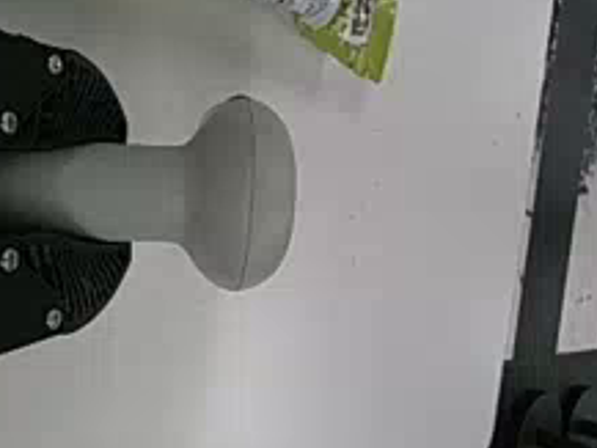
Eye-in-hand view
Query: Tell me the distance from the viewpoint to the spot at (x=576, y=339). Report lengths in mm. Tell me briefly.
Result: The camera depth at the spot at (x=576, y=339) is 2373 millimetres.
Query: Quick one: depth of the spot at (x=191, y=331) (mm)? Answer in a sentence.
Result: In camera coordinates, the spot at (x=191, y=331) has a depth of 334 millimetres.
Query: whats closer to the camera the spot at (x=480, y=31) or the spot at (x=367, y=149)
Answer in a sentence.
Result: Between the spot at (x=367, y=149) and the spot at (x=480, y=31), the nearer to the camera turns out to be the spot at (x=367, y=149).
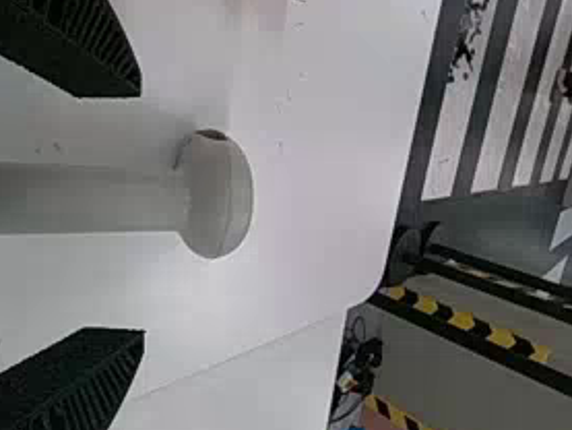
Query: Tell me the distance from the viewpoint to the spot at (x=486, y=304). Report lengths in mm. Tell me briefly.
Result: The camera depth at the spot at (x=486, y=304) is 2261 millimetres.
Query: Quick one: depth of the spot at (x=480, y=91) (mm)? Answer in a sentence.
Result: In camera coordinates, the spot at (x=480, y=91) has a depth of 2554 millimetres.
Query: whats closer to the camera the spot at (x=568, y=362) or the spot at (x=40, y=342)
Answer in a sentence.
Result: Between the spot at (x=40, y=342) and the spot at (x=568, y=362), the nearer to the camera turns out to be the spot at (x=40, y=342).
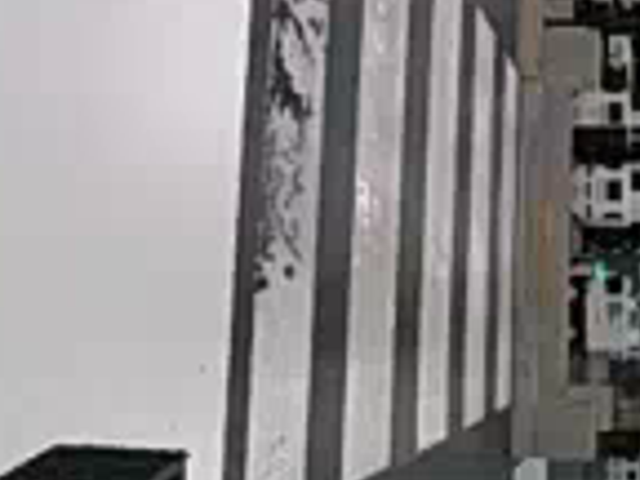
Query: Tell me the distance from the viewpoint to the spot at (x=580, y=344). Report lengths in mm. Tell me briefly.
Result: The camera depth at the spot at (x=580, y=344) is 9182 millimetres.
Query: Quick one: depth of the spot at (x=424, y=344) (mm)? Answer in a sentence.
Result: In camera coordinates, the spot at (x=424, y=344) has a depth of 4138 millimetres.
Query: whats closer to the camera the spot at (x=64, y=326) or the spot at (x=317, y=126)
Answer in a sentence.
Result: Between the spot at (x=317, y=126) and the spot at (x=64, y=326), the nearer to the camera turns out to be the spot at (x=64, y=326).
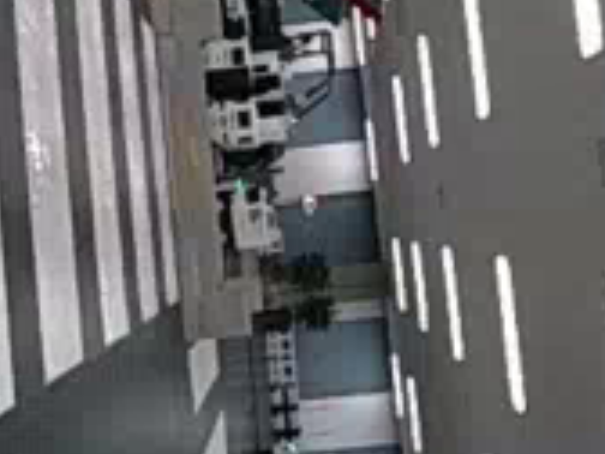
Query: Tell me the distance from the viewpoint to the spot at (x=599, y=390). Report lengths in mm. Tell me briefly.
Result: The camera depth at the spot at (x=599, y=390) is 4702 millimetres.
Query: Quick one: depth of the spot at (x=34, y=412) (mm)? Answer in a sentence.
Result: In camera coordinates, the spot at (x=34, y=412) has a depth of 2902 millimetres.
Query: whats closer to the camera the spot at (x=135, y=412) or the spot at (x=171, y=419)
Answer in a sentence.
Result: Between the spot at (x=171, y=419) and the spot at (x=135, y=412), the nearer to the camera turns out to be the spot at (x=135, y=412).
